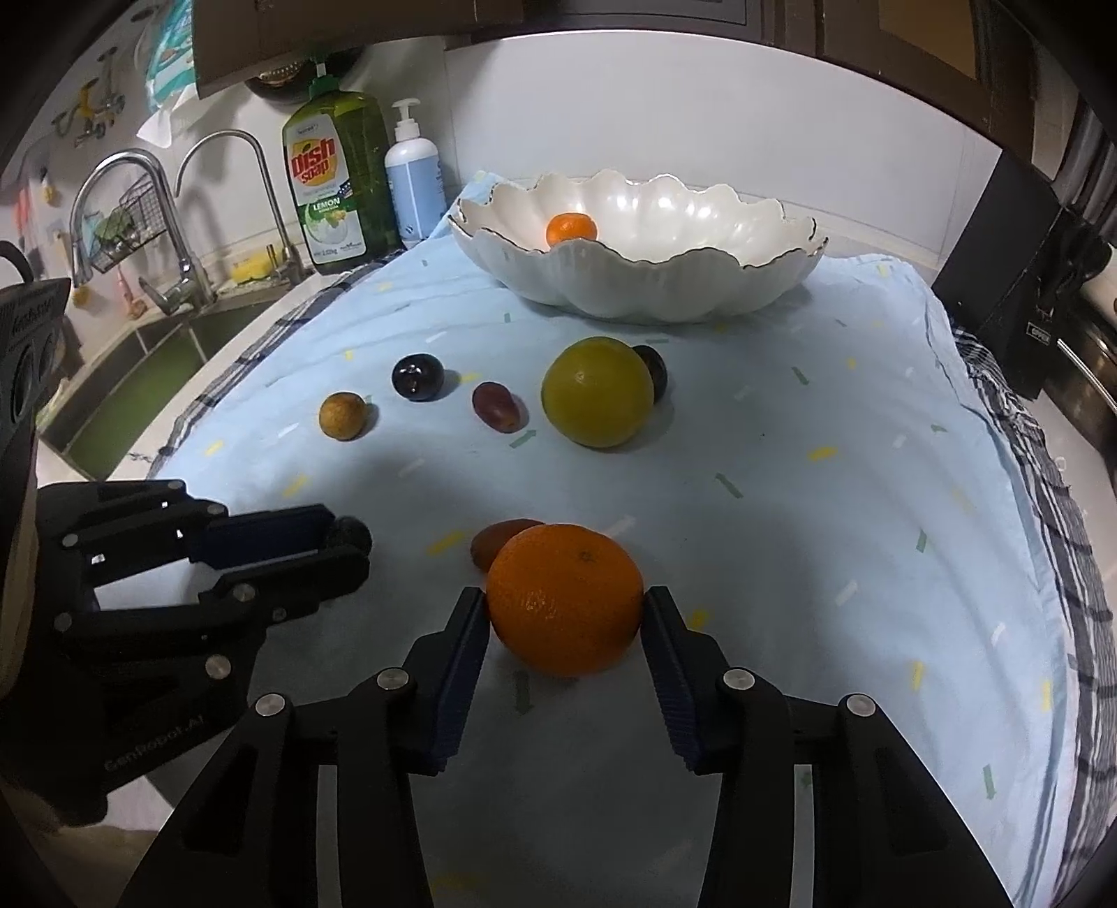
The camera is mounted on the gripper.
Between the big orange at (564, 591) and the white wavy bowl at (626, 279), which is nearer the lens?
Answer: Between the big orange at (564, 591) and the white wavy bowl at (626, 279), the nearer to the camera turns out to be the big orange.
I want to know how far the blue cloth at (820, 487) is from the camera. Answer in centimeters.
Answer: The blue cloth at (820, 487) lies at roughly 17 centimeters from the camera.
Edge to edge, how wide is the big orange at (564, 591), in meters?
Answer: Width-wise, the big orange at (564, 591) comes in at 0.04 meters.
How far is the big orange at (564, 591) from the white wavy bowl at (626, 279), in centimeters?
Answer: The distance from the big orange at (564, 591) to the white wavy bowl at (626, 279) is 17 centimeters.
